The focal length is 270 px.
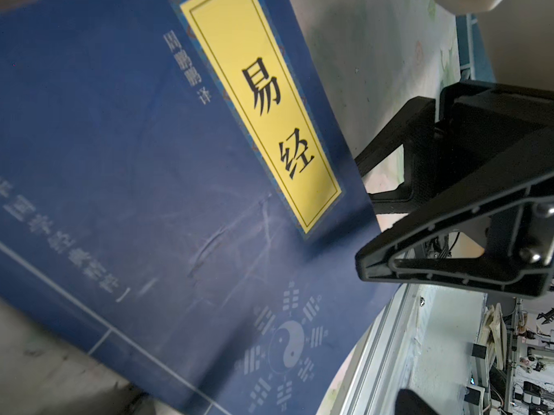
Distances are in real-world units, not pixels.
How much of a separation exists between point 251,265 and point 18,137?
0.07 m

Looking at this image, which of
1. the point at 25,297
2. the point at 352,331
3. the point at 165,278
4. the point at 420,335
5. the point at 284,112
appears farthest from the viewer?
the point at 420,335

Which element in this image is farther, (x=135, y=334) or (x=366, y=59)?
(x=366, y=59)

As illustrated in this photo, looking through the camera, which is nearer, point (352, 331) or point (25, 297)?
point (25, 297)

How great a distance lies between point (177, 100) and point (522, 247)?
13.0cm

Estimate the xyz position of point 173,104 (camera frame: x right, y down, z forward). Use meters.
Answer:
(-0.031, -0.028, 0.087)

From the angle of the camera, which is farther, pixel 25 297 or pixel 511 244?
pixel 511 244

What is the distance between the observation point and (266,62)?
0.350 ft

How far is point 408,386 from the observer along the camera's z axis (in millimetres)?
285

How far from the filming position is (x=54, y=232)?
68 millimetres

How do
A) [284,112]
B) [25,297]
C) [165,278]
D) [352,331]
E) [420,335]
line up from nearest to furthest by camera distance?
[25,297]
[165,278]
[284,112]
[352,331]
[420,335]

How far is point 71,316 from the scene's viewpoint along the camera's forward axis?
0.228 feet

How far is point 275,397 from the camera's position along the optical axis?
116mm

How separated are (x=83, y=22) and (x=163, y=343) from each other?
8.5 cm

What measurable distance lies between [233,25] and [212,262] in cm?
7.4

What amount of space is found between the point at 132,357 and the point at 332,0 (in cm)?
20.9

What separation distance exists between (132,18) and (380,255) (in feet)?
0.36

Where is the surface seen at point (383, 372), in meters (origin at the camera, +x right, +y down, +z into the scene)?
(0.098, 0.142, 0.237)

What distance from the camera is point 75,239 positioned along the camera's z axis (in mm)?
70

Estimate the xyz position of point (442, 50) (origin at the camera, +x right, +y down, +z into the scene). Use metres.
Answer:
(0.216, -0.188, 0.392)

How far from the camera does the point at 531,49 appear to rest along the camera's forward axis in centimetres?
10.6

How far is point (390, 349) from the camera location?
0.25m

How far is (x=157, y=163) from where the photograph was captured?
84 mm
